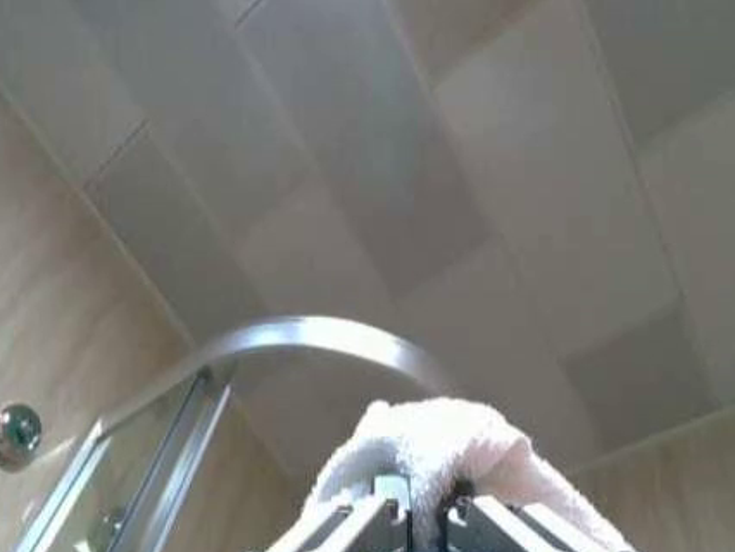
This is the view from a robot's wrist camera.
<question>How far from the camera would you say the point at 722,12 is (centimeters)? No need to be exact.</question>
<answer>101</answer>
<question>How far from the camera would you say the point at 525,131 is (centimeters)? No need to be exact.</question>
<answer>119</answer>
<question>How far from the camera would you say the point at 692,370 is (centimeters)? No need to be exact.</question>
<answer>134</answer>
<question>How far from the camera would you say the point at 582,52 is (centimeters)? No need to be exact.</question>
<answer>110</answer>
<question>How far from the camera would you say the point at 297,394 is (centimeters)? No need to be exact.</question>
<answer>165</answer>
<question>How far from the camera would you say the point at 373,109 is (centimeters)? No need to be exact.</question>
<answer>125</answer>
